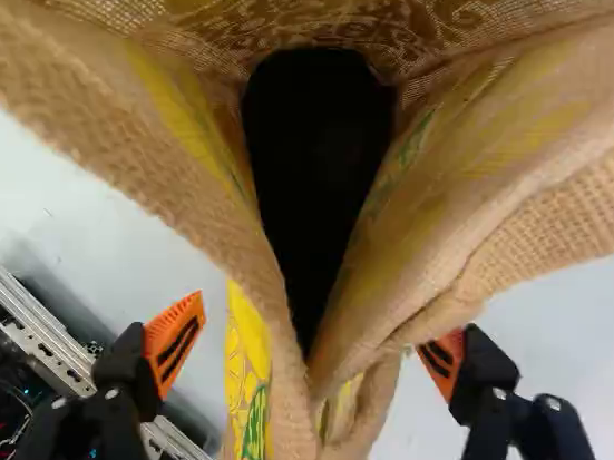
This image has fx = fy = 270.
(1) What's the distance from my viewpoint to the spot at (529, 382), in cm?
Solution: It's about 40.3 cm away.
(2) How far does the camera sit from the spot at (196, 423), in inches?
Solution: That's 17.4 in.
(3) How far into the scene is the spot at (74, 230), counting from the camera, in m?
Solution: Approximately 0.376 m.
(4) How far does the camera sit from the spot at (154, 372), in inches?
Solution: Estimated at 4.7 in.
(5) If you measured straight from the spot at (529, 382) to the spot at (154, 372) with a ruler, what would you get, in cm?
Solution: About 53.7 cm.
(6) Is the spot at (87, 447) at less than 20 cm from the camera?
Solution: yes
